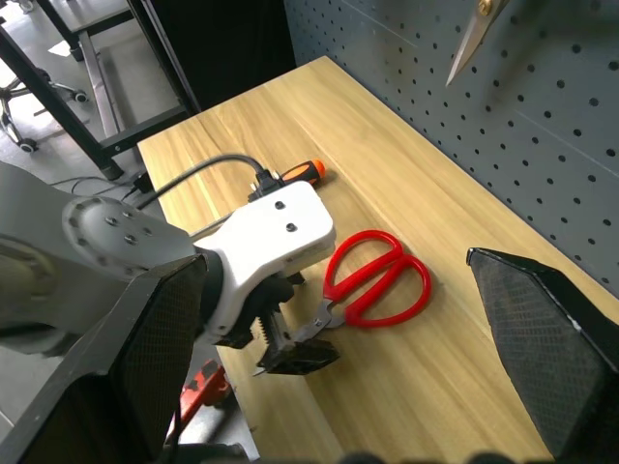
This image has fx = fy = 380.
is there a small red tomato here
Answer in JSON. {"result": false}
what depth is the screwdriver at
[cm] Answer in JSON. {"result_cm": 41.3}
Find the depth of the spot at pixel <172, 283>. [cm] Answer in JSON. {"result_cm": 8.3}
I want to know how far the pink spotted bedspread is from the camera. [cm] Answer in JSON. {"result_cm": null}
